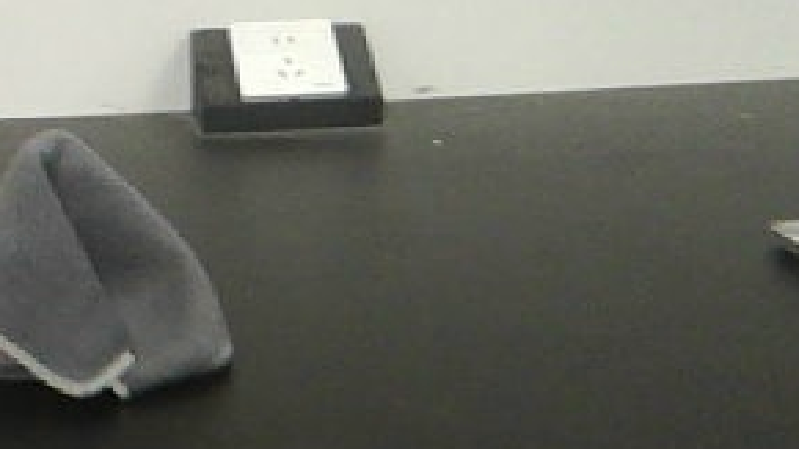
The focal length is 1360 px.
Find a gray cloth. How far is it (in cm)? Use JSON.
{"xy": [86, 298], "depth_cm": 61.7}
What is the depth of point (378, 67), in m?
1.161
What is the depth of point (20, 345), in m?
0.601
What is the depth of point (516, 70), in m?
1.178
